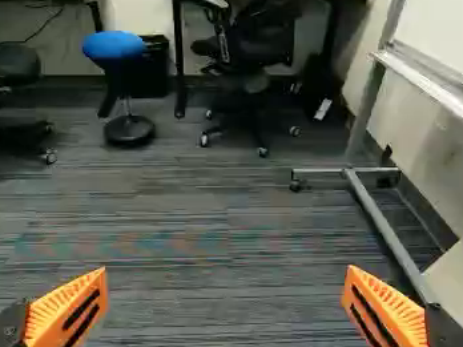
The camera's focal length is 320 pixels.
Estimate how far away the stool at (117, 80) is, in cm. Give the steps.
Actual size ~ 62.6 cm
Edge pixels: (112, 30), (125, 147)
Apparent size = sqrt((125 - 112)**2 + (147 - 30)**2) = 118 px
Distance = focal length * actual size / apparent size = 320 * 62.6 / 118 = 169.8 cm
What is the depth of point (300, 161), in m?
1.875
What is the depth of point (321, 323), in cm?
109.7
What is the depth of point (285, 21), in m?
1.606
